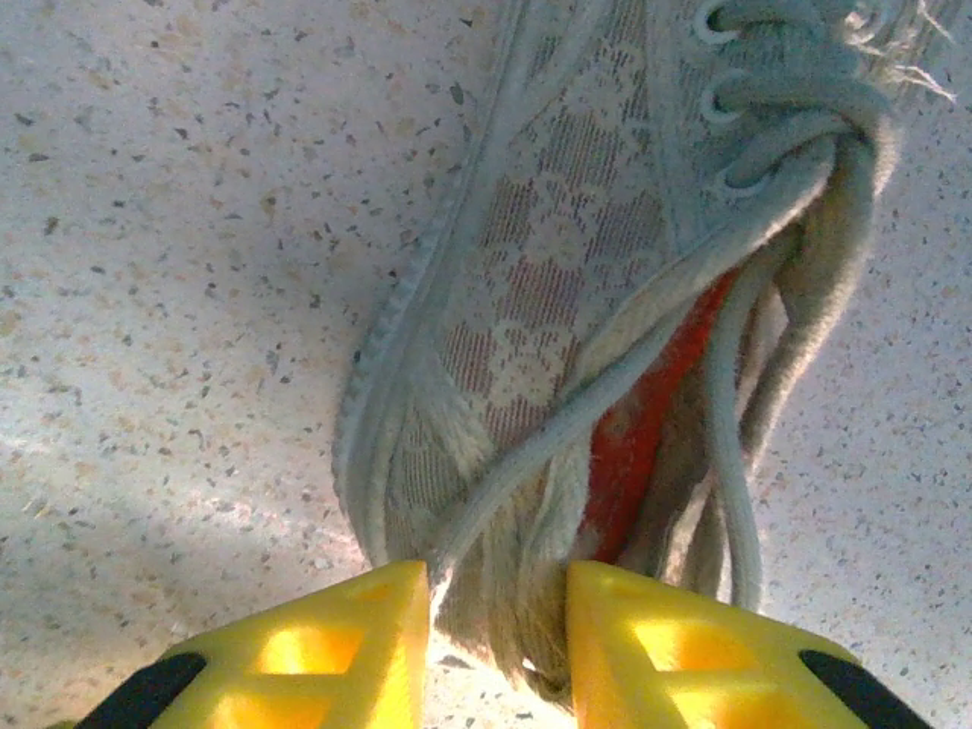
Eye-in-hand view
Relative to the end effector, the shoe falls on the right.
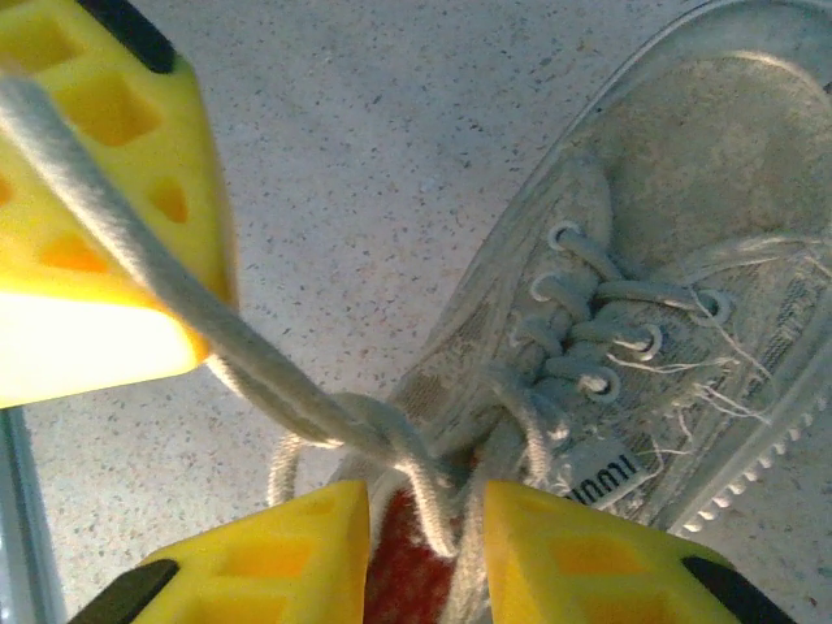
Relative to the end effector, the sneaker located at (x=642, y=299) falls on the right.
